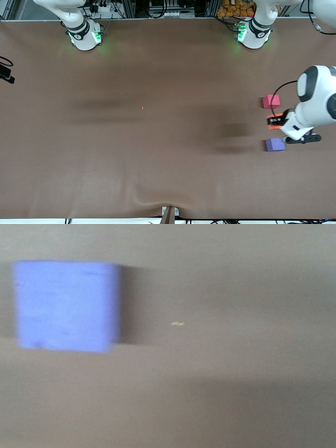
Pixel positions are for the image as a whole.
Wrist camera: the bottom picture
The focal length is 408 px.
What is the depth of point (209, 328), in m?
0.323
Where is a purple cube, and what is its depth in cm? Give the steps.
Position in the image: (64, 305)
Edges: (67, 261), (67, 350)
Size in the image = 350 - 261 = 89 px
Actual size: about 5.8 cm
Depth = focal length * actual size / size in the image = 408 * 5.8 / 89 = 26.6 cm
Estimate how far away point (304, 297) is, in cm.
31.1
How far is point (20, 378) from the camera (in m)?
0.347
